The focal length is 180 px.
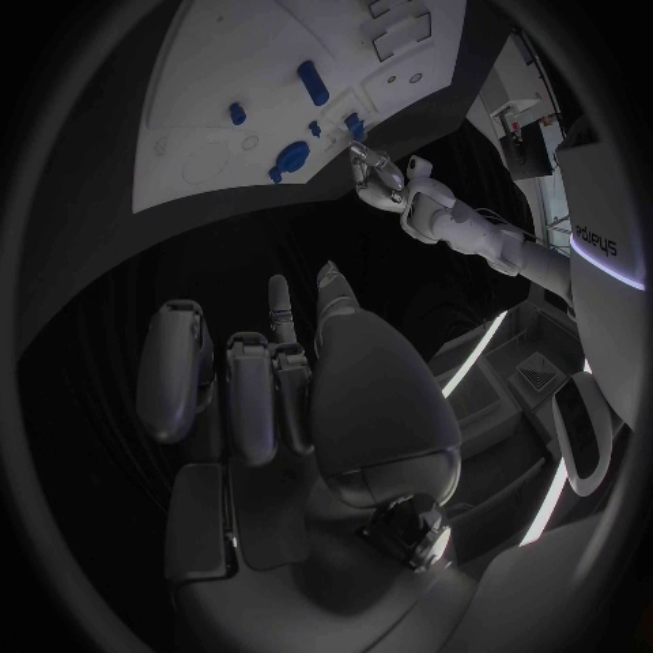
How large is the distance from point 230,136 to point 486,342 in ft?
6.73

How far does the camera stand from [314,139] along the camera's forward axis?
0.846 feet

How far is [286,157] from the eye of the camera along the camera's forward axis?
0.25 m

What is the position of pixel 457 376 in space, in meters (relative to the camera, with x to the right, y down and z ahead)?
(1.184, 0.352, 1.316)

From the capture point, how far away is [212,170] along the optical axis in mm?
188

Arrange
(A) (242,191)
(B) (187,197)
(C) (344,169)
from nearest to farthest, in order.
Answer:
(B) (187,197) < (A) (242,191) < (C) (344,169)

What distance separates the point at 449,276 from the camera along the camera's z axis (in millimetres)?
1074

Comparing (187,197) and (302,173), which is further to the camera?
(302,173)

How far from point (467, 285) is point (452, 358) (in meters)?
1.15

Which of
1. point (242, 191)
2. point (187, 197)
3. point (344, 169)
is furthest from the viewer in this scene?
point (344, 169)

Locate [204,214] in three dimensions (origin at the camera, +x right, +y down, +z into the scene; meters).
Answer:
(-0.219, -0.167, 0.273)

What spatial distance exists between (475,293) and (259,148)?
149.7cm

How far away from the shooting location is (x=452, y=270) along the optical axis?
106.7cm

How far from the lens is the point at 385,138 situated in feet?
1.20

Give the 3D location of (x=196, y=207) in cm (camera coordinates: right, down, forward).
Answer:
(-21.0, -15.9, 23.7)

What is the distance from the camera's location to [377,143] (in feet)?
1.26

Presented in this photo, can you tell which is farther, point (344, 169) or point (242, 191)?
point (344, 169)

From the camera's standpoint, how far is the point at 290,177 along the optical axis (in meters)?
0.35

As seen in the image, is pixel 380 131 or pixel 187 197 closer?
pixel 187 197

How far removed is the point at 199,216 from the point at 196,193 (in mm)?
72

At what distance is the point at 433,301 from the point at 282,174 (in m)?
1.14

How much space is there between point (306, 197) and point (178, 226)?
429mm

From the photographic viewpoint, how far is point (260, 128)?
17.2 cm
